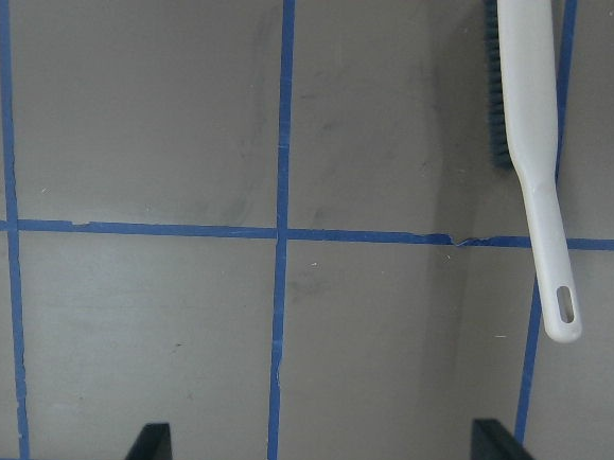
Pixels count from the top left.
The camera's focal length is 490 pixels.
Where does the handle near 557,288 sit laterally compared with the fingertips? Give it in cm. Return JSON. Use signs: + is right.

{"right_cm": 19.4}

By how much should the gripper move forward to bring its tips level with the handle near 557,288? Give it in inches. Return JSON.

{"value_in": 8.2}

